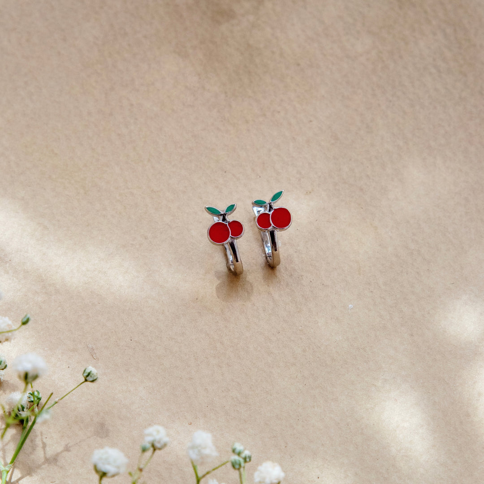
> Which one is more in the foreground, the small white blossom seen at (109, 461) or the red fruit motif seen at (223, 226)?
The small white blossom.
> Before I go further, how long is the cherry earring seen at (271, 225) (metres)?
0.015 m.
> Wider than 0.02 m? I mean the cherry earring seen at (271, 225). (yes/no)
No.
